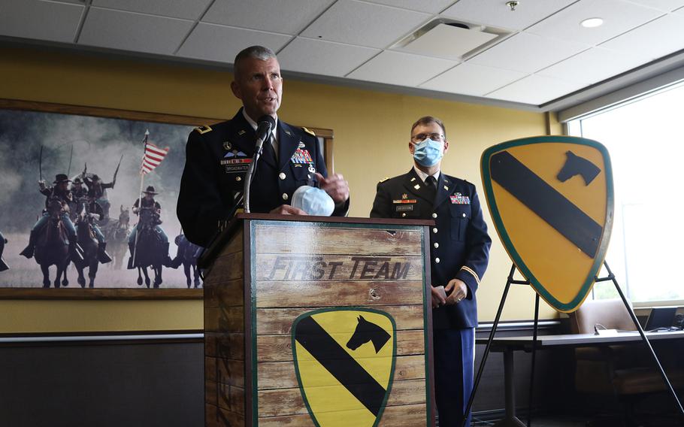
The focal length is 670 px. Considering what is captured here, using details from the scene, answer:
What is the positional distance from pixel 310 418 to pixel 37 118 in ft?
12.2

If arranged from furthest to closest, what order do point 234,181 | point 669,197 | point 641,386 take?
point 669,197 → point 641,386 → point 234,181

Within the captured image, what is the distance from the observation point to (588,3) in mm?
4023

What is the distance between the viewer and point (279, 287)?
150cm

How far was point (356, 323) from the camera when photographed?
1568 millimetres

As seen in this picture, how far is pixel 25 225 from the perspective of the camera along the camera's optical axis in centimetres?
434

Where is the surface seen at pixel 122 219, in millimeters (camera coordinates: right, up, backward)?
(-1491, -43, -4578)

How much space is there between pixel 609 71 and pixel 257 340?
182 inches

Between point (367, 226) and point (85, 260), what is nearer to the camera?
point (367, 226)

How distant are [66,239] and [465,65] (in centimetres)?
305

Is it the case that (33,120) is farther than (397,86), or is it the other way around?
(397,86)

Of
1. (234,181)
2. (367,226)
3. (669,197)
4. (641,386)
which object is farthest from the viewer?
(669,197)

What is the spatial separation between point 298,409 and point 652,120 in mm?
4934

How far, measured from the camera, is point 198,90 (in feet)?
16.3

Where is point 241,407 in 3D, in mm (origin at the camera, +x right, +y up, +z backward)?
(-218, -422, -1465)

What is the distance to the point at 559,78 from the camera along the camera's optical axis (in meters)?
5.33

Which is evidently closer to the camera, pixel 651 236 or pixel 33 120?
pixel 33 120

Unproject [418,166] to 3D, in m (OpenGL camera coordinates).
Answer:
(0.35, 0.22, -3.11)

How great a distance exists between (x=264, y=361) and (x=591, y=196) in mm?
1351

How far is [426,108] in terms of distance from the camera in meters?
5.78

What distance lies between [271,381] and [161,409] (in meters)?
3.40

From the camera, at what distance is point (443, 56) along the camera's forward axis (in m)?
4.80

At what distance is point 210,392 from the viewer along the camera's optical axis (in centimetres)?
181
